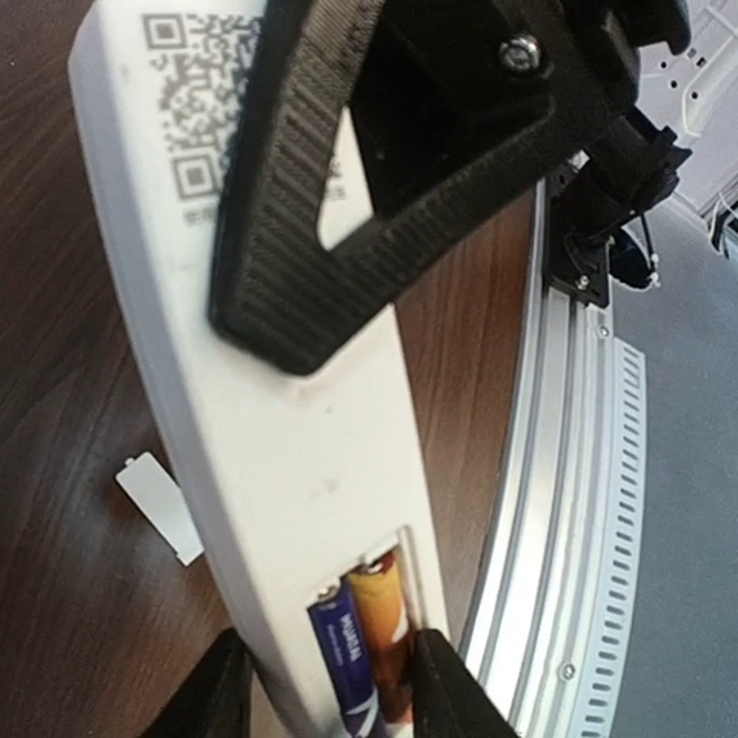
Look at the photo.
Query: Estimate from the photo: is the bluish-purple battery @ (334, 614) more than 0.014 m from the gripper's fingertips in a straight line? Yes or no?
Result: Yes.
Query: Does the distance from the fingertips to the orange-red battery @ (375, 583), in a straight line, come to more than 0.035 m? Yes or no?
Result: No.
